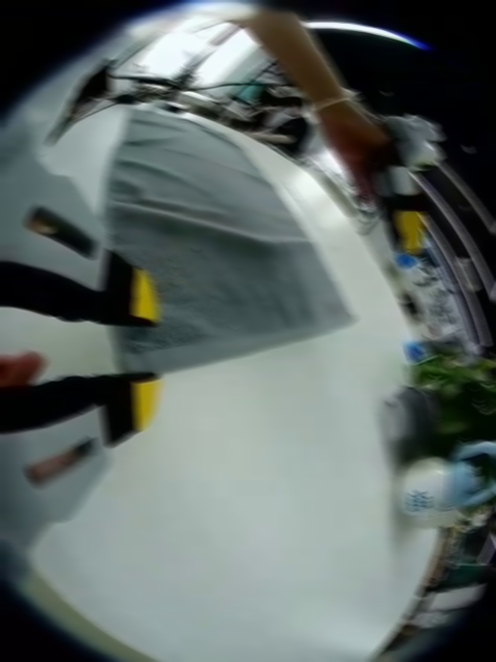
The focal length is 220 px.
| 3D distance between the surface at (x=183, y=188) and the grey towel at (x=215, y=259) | 122mm. |
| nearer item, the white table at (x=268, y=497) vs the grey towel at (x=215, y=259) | The white table. |
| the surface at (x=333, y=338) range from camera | 271mm. |
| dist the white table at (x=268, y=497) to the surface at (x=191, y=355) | 119mm. |
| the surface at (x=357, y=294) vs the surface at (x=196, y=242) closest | The surface at (x=196, y=242). |
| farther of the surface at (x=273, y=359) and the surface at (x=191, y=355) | The surface at (x=273, y=359). |
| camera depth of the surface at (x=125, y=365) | 115mm. |
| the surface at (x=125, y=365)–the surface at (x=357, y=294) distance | 427mm. |
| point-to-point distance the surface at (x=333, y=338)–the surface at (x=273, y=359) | 119mm. |
